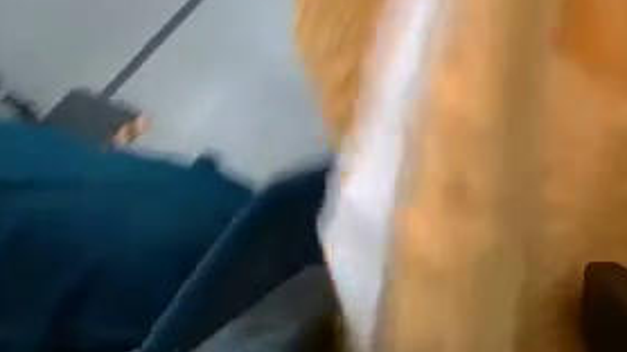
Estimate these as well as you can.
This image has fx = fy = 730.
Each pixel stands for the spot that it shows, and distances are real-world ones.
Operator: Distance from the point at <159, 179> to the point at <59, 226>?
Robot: Measured point to point, the point at <59, 226> and the point at <159, 179> are 3.0 in apart.
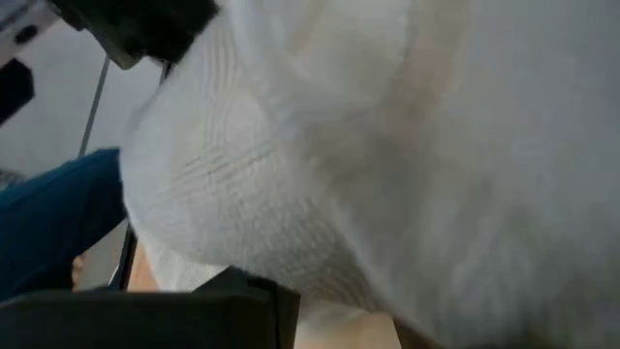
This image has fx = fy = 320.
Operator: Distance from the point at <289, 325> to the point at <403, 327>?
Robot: Measured point to point, the point at <403, 327> and the point at <289, 325> are 1.2 in apart.
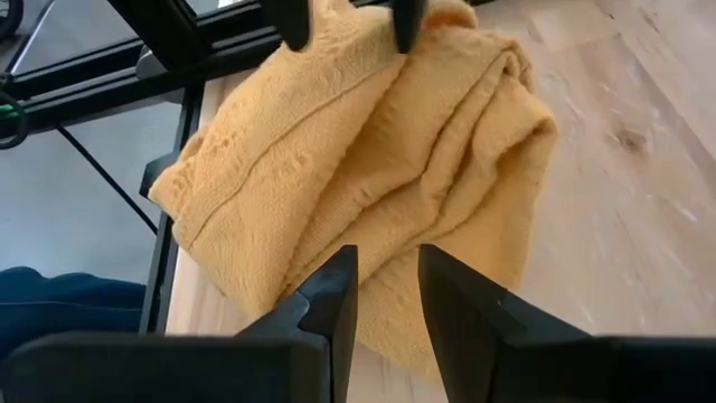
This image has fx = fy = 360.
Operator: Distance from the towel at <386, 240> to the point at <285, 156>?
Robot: Measured point to point, the point at <285, 156> and the towel at <386, 240> are 2.2 in apart.
